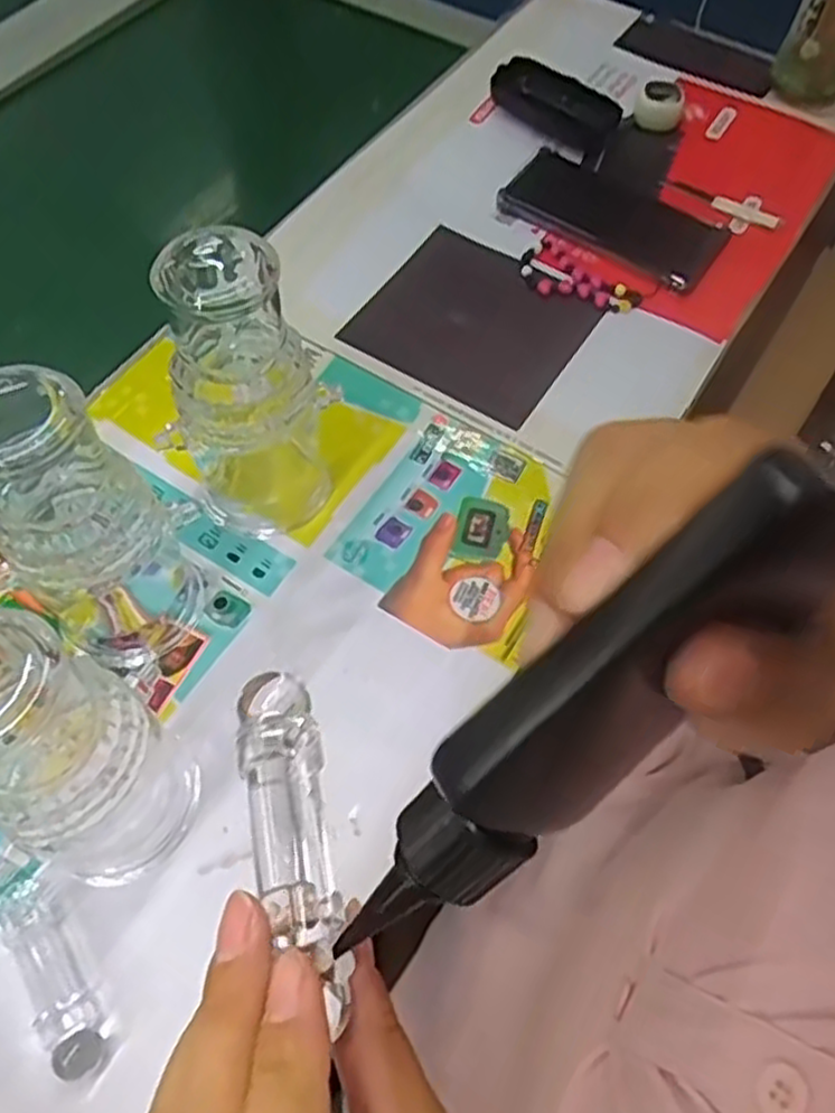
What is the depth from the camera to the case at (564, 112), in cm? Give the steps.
Edge pixels: (494, 72), (610, 136)
Physical size across the line of sight ≈ 11.1 cm
Size in the image = √((610 - 494)² + (136 - 72)²) = 132 px
Focal length ≈ 800 px
Depth = focal length × physical size / size in the image = 800 × 11.1 / 132 = 67.3 cm
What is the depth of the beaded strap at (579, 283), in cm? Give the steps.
Edge pixels: (523, 253), (626, 313)
Physical size across the line of sight ≈ 8.6 cm
Size in the image = √((626 - 523)² + (313 - 253)²) = 119 px
Depth = focal length × physical size / size in the image = 800 × 8.6 / 119 = 57.8 cm
